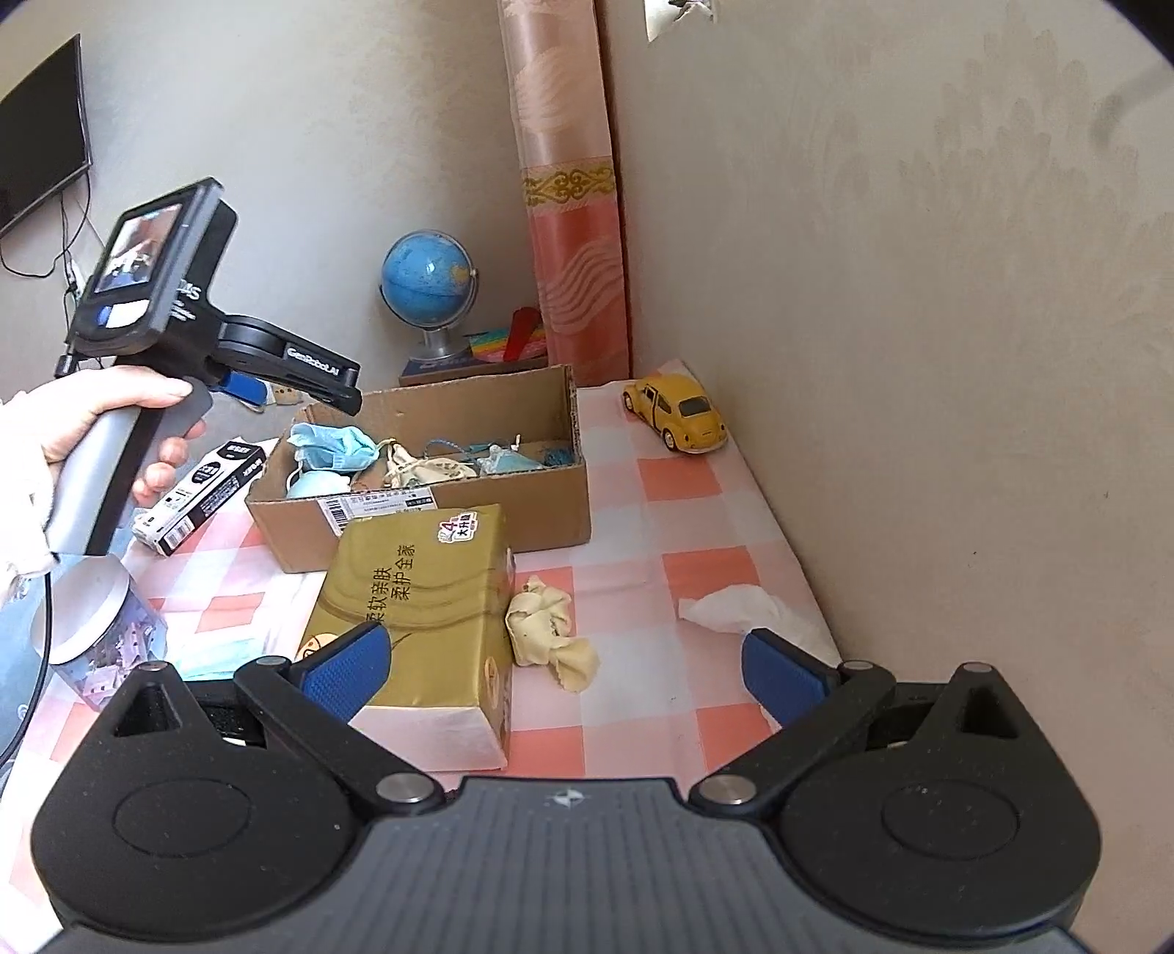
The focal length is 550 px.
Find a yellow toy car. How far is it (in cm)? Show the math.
Pixel: (674, 405)
Opposite edges: (658, 432), (700, 387)
Size in the image = √((700 - 658)² + (432 - 387)²) = 62 px
Physical size ≈ 5.2 cm
Distance from the camera = focal length · physical size / size in the image = 550 · 5.2 / 62 = 46.1 cm
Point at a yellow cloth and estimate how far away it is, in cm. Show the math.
Pixel: (540, 610)
Opposite edges: (508, 609), (598, 660)
Size in the image = √((598 - 508)² + (660 - 609)²) = 103 px
Physical size ≈ 5.2 cm
Distance from the camera = focal length · physical size / size in the image = 550 · 5.2 / 103 = 27.8 cm
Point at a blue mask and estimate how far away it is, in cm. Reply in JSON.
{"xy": [323, 448], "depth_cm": 36.9}
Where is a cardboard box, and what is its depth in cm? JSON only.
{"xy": [548, 514], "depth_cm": 33.3}
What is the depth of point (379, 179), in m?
1.048
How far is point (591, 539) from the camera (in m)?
0.357
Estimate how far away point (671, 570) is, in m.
0.325
